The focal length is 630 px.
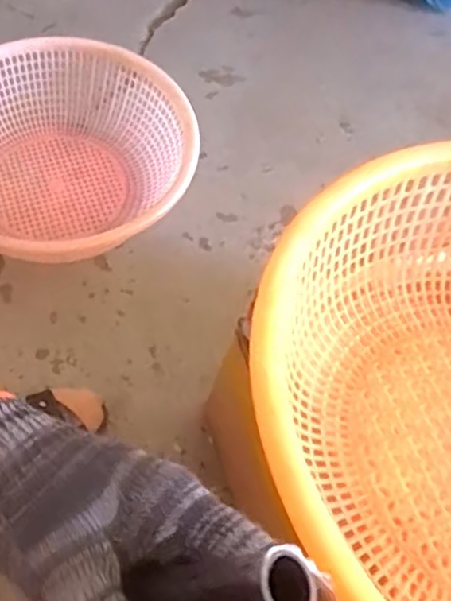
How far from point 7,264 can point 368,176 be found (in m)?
0.563

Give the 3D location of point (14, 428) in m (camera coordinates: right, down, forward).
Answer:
(-0.083, 0.050, 0.240)

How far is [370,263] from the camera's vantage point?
55.1cm

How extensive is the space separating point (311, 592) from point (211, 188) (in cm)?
85.1

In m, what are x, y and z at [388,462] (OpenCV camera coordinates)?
(0.114, 0.116, 0.505)

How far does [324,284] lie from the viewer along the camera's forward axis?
516mm

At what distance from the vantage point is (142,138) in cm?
98.5

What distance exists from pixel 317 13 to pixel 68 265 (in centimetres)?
77.1

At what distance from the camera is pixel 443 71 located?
1246 mm

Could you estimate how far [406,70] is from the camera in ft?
4.069

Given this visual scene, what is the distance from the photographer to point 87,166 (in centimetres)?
97.4

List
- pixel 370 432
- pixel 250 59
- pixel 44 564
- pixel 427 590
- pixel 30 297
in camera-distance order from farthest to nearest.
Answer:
pixel 250 59 → pixel 30 297 → pixel 370 432 → pixel 427 590 → pixel 44 564

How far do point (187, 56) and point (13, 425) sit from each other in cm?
103.1

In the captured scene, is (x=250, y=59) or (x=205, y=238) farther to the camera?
(x=250, y=59)

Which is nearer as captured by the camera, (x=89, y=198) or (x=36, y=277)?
(x=36, y=277)

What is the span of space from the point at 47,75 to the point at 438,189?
680mm

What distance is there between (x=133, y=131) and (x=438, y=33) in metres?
0.668

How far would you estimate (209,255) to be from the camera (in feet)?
3.061

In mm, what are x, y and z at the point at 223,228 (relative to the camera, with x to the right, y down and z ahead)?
(-7, -110, 957)

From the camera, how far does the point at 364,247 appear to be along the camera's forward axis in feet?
1.760

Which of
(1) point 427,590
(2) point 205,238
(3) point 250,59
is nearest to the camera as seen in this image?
(1) point 427,590

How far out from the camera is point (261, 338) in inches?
15.52

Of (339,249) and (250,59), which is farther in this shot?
(250,59)
